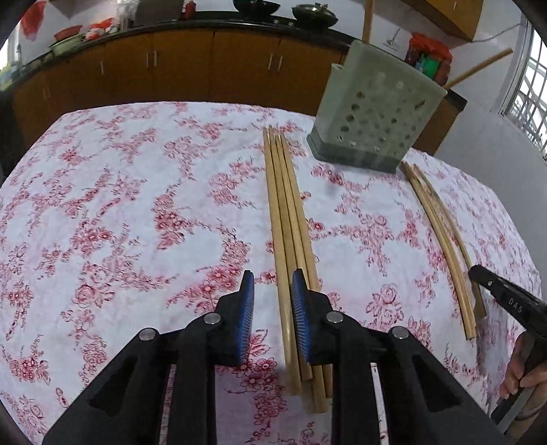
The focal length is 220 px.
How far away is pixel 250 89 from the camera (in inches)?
45.76

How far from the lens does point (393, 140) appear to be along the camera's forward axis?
226 mm

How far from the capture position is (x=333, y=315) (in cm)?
7.9

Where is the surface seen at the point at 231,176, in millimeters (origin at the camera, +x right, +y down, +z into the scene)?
(-39, -43, 197)

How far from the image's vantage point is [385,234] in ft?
0.626

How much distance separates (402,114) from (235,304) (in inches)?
9.85

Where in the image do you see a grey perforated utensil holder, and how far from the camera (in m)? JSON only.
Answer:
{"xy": [376, 109], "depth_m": 0.190}

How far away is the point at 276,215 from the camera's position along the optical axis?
0.564 ft

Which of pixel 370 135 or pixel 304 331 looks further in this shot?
pixel 370 135

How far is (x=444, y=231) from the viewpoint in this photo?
8.31 inches

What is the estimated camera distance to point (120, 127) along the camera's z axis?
21.9cm

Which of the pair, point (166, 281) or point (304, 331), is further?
point (166, 281)

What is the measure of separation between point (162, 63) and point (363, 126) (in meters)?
1.362

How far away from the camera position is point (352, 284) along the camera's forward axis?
5.96 inches

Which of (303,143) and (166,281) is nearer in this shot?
(166,281)

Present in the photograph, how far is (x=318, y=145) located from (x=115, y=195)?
0.221 metres

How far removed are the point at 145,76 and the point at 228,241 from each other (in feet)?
4.815

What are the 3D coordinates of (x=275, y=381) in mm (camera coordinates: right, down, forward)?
(1, 91, 101)
